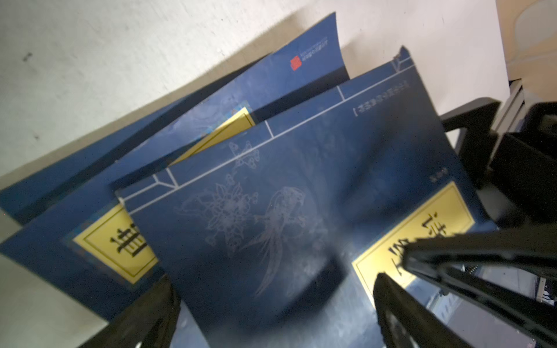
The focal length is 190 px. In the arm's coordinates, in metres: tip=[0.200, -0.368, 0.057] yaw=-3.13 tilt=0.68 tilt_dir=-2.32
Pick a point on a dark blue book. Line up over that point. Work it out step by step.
Dark blue book: at (292, 212)
Where the gripper would land: (264, 270)
Error right in the picture: about 0.014 m
Error up in the picture: about 0.031 m
Picture right, in the arm's axes = (cos(yaw), sin(yaw)) = (cos(-3.13), sin(-3.13)) = (-1.000, -0.012)
Picture up, in the arm's axes = (-sin(yaw), cos(yaw)) = (0.012, -1.000)
Move = error right * picture right + error up * picture up = 0.014 * (-1.000, -0.012) + 0.031 * (0.012, -1.000) = (-0.014, -0.031) m
Target = tip + move = (0.200, -0.368) + (-0.014, -0.031) = (0.186, -0.399) m
Length of the move = sqrt((-0.014)^2 + (-0.031)^2) = 0.034 m
Lined up to begin with (within 0.02 m)? 0.034 >= 0.02, so no
